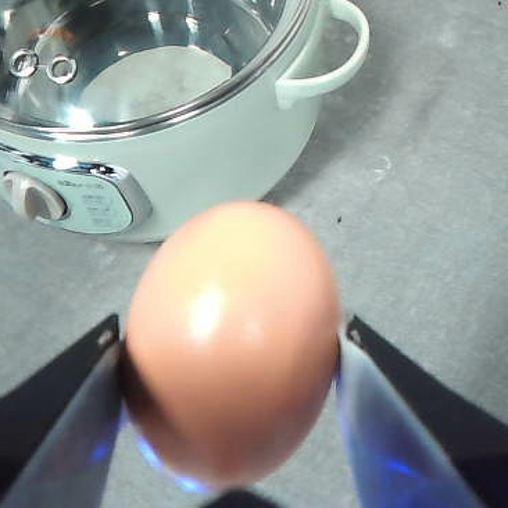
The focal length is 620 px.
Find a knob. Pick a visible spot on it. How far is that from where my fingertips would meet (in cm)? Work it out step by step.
Where the fingertips would meet: at (229, 329), depth ≈ 13.4 cm
Knob: at (32, 197), depth ≈ 35.8 cm
Forward = object depth - fingertip depth = 35.8 - 13.4 = 22.4 cm
Right of the fingertips ≈ -11.3 cm
Down from the fingertips ≈ -3.2 cm
Distance = sqrt(forward^2 + right^2 + down^2) = sqrt(22.4^2 + (-11.3)^2 + (-3.2)^2) = 25.3 cm
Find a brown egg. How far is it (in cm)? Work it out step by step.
Location: (229, 362)
Edges: (182, 473), (280, 209)
Size in the image = sqrt((280 - 182)^2 + (473 - 209)^2) = 282 px
Actual size ≈ 5.2 cm
Distance from the camera = focal length * actual size / size in the image = 620 * 5.2 / 282 = 11.4 cm
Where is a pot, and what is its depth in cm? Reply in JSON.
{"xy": [133, 96], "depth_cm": 47.7}
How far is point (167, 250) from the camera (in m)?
0.122
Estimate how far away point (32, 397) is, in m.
0.092
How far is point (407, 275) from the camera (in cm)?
40.8
